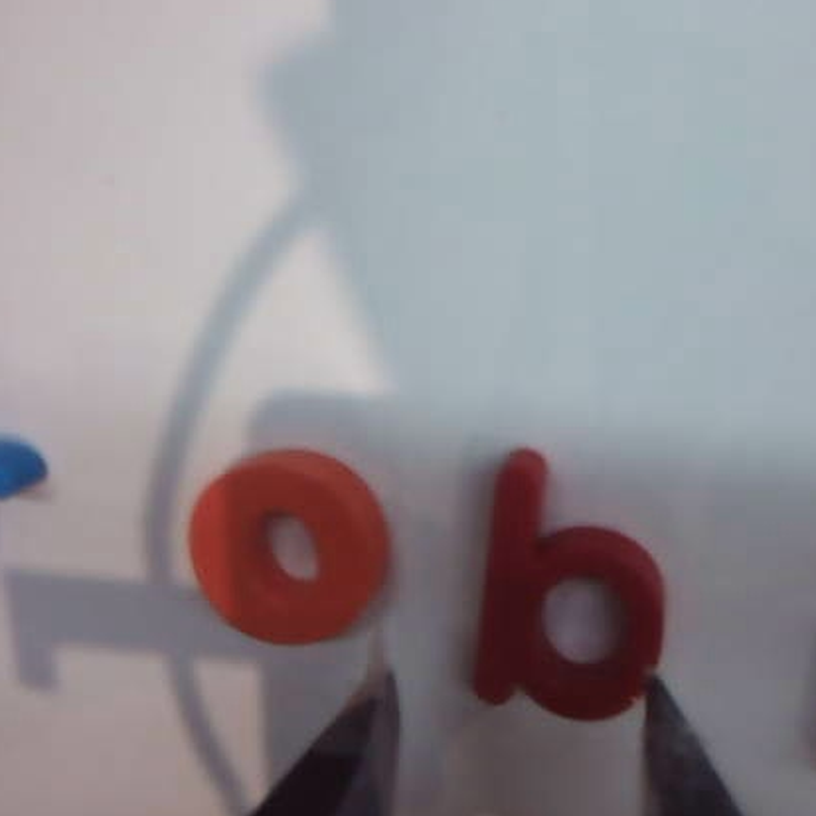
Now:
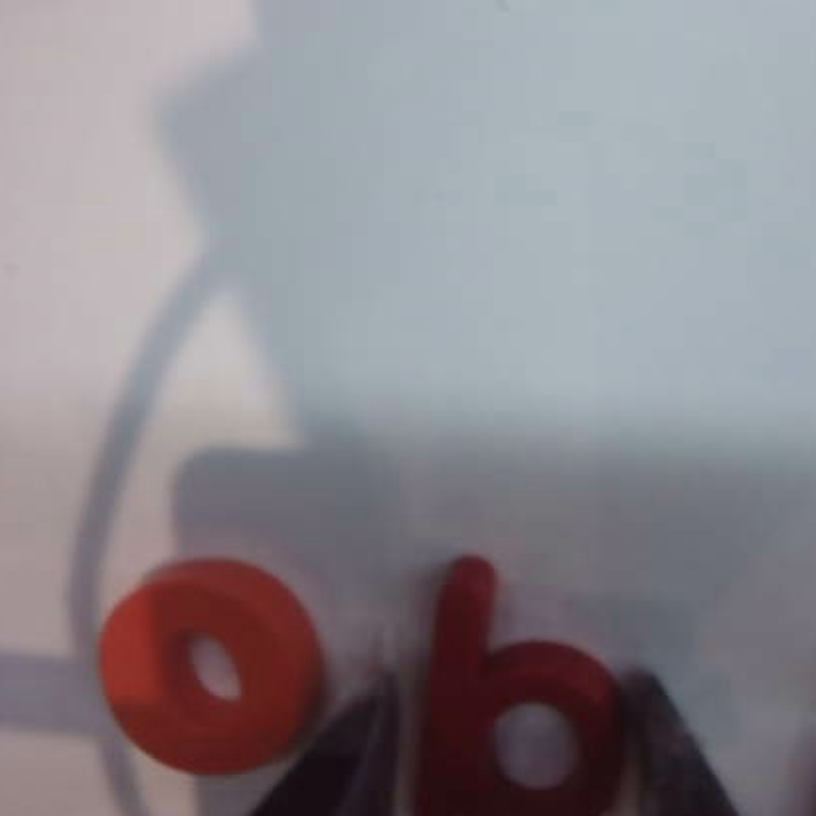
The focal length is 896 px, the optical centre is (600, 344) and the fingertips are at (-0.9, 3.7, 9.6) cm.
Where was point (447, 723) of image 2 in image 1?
[502, 597]
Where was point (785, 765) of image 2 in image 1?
[812, 639]
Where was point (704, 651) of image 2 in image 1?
[736, 537]
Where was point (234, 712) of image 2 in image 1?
[311, 588]
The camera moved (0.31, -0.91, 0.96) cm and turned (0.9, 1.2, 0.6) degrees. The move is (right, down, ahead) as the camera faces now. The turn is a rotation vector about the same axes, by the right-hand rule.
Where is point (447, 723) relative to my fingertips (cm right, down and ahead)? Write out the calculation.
In image 1: (502, 597)
Lens distortion: small
Without the rotation = (502, 597) rotated by (-0.9, -1.2, -0.6) degrees = (485, 614)
Disparity in y = 614 - 723 = -109 px
Pixels from centre = 614 - 344 = 270 px
Depth = (focal length × move down - pixels from centre × move ahead) / disparity = (896 × (-0.91) - 270 × 0.96) / (-109) = (-815.36 - 259.2) / (-109) = -1074.56 / (-109) = 9.9 cm
Right of the camera = (x - centre x) × depth / focal length = (447 - 600) × 9.9 / 896 = -1.7 cm
Down from the camera = (y - centre y) × depth / focal length = (723 - 344) × 9.9 / 896 = 4.2 cm
Offset = (right, down, depth) - fingertips = (-1.7, 4.2, 9.9) - (-0.9, 3.7, 9.6) = (-0.8, 0.5, 0.3) cm
Between the fingers? yes
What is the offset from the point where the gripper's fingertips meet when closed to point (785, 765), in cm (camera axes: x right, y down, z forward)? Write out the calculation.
In image 1: (812, 639)
Lens distortion: small
Without the rotation = (812, 639) rotated by (-0.9, -1.2, -0.6) degrees = (796, 651)
Disparity in y = 651 - 765 = -114 px
Pixels from centre = 651 - 344 = 307 px
Depth = (focal length × move down - pixels from centre × move ahead) / disparity = (896 × (-0.91) - 307 × 0.96) / (-114) = (-815.36 - 294.72) / (-114) = -1110.08 / (-114) = 9.7 cm
Right of the camera = (x - centre x) × depth / focal length = (785 - 600) × 9.7 / 896 = 2.0 cm
Down from the camera = (y - centre y) × depth / focal length = (765 - 344) × 9.7 / 896 = 4.6 cm
Offset = (right, down, depth) - fingertips = (2.0, 4.6, 9.7) - (-0.9, 3.7, 9.6) = (2.9, 0.9, 0.1) cm
Between the fingers? maybe
